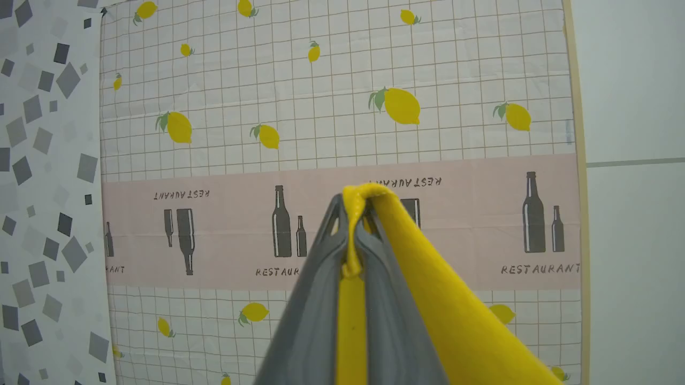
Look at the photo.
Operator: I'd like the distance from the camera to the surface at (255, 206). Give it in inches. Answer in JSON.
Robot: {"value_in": 26.4}
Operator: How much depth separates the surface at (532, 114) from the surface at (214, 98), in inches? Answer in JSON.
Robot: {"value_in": 4.1}
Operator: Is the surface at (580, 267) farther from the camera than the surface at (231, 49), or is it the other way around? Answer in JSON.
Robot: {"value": "surface at (231, 49)"}
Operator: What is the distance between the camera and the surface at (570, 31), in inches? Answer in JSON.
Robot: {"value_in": 22.9}
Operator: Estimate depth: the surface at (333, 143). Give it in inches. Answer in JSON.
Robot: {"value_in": 25.5}
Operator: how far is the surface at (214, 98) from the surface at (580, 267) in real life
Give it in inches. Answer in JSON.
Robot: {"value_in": 38.6}
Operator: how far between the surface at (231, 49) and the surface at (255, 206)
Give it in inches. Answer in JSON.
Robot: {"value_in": 16.7}
